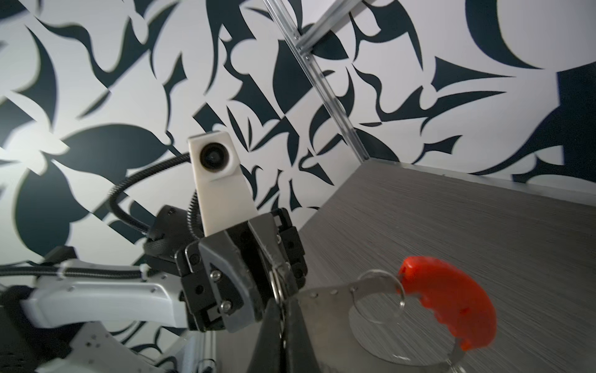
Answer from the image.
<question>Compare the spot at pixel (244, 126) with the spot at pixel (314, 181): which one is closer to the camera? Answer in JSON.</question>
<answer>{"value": "spot at pixel (244, 126)"}</answer>
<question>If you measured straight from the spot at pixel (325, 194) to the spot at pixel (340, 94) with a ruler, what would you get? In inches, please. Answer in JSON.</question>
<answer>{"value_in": 13.0}</answer>
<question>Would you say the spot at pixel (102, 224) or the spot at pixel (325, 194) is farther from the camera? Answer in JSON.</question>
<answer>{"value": "spot at pixel (325, 194)"}</answer>
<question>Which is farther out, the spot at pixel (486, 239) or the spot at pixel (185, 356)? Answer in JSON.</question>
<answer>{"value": "spot at pixel (185, 356)"}</answer>
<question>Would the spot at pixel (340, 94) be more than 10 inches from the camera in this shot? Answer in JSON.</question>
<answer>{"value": true}</answer>
